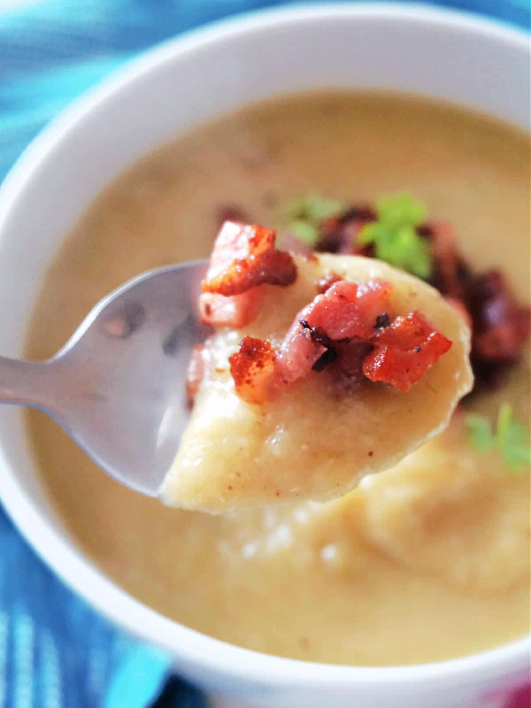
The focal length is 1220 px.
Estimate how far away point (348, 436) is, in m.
0.14
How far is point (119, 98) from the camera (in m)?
0.18
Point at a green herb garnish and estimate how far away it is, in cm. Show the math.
Pixel: (399, 235)
Opposite edges: (383, 199), (425, 279)
Apparent size = sqrt((425 - 383)**2 + (279 - 199)**2) = 90 px
True size ~ 1.4 cm
Distance from the camera = focal length * true size / apparent size = 1220 * 1.4 / 90 = 19.0 cm
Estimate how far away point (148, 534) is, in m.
0.17
